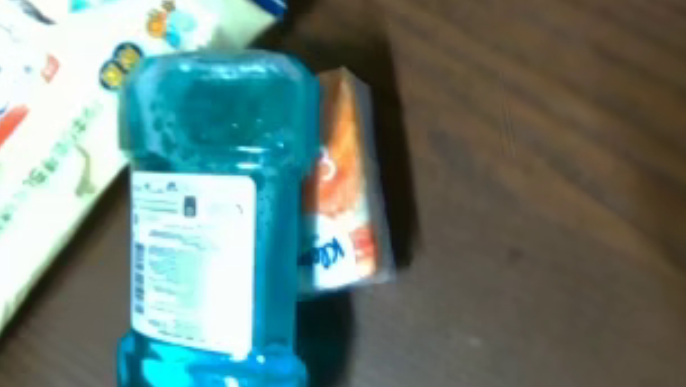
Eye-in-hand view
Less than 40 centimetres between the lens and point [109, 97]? yes
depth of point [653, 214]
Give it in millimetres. 256 millimetres
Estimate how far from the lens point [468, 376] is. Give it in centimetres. 26.0 centimetres
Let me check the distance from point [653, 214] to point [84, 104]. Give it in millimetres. 211 millimetres
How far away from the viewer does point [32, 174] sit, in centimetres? 27.8 centimetres
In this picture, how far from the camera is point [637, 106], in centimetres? 26.3 centimetres
